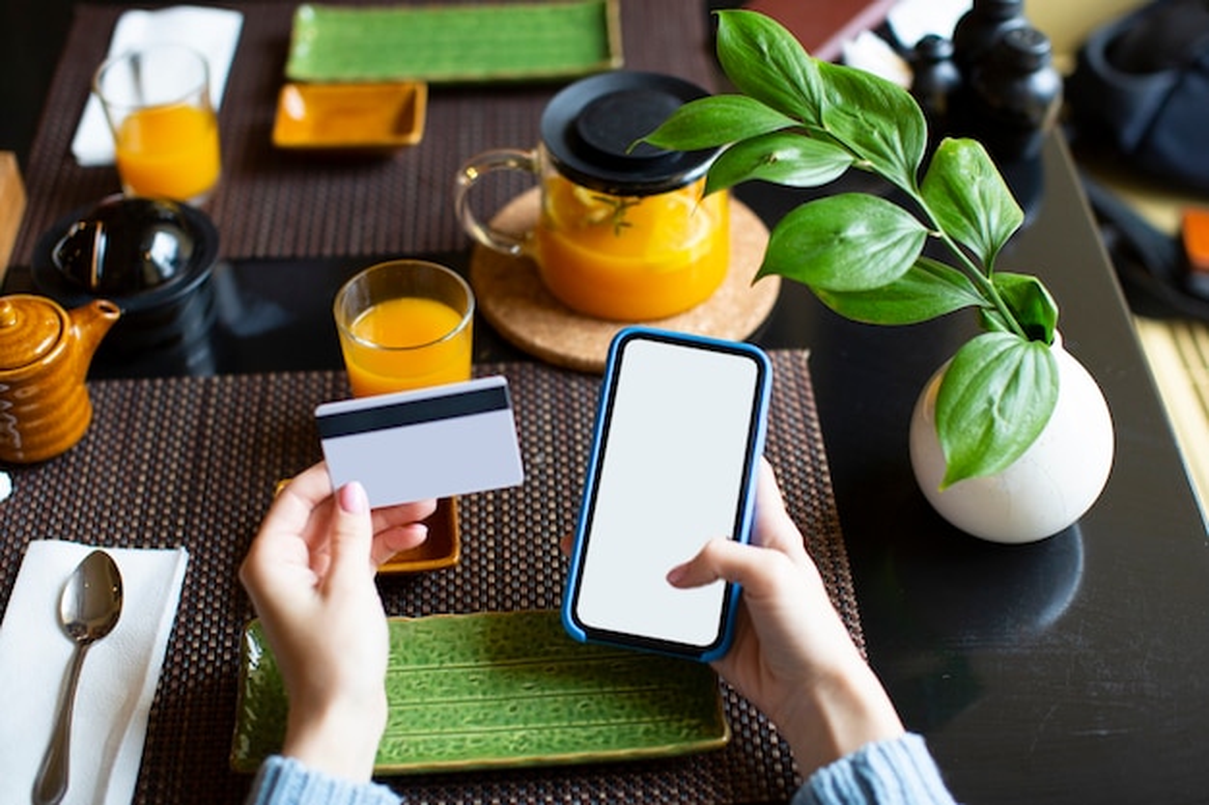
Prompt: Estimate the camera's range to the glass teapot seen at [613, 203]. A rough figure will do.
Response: 1085mm

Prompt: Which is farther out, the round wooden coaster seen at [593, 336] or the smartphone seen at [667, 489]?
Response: the round wooden coaster

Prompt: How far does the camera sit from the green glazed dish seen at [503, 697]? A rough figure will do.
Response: 943mm

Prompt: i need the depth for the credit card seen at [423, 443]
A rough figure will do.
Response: 945mm

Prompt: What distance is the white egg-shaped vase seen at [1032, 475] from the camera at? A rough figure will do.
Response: 963mm

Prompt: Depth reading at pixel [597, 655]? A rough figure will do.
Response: 958mm

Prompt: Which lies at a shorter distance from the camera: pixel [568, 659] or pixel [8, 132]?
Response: pixel [568, 659]

